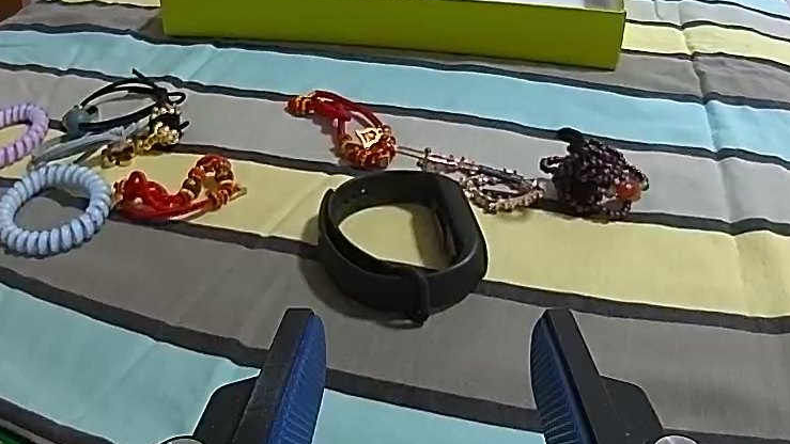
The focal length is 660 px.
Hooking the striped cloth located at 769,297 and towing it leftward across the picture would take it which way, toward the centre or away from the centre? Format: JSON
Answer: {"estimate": "toward the centre"}
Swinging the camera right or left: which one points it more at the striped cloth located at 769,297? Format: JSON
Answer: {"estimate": "right"}
